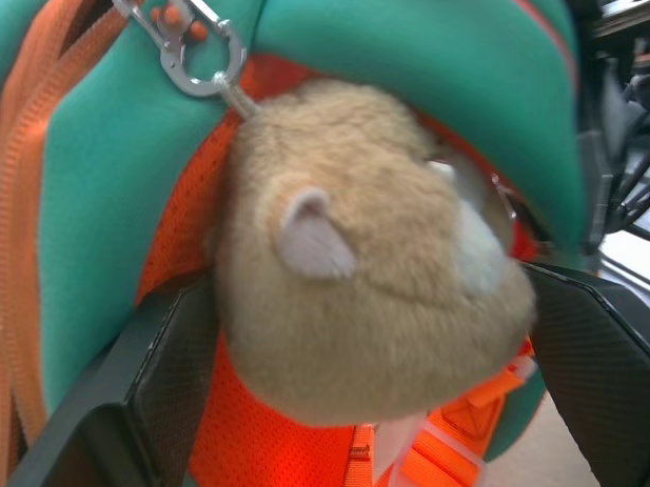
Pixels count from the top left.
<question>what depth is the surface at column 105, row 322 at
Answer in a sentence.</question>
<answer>Relative to the camera, the surface at column 105, row 322 sits at a depth of 2.9 in.</answer>
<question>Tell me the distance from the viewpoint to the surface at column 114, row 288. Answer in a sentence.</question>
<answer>Relative to the camera, the surface at column 114, row 288 sits at a depth of 2.9 in.</answer>
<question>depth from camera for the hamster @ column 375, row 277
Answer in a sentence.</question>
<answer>The depth of the hamster @ column 375, row 277 is 2.8 in.</answer>
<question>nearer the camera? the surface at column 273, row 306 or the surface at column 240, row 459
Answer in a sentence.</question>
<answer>Between the surface at column 273, row 306 and the surface at column 240, row 459, the lens is nearest to the surface at column 273, row 306.</answer>
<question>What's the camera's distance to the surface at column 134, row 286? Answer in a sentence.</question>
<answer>From where the picture was taken, the surface at column 134, row 286 is about 3.0 in away.</answer>
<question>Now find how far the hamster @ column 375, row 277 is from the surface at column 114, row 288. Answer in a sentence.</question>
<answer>As the crow flies, the surface at column 114, row 288 to the hamster @ column 375, row 277 is 1.8 in.</answer>
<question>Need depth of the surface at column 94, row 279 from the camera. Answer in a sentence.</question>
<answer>In this image, the depth of the surface at column 94, row 279 is roughly 2.8 in.</answer>
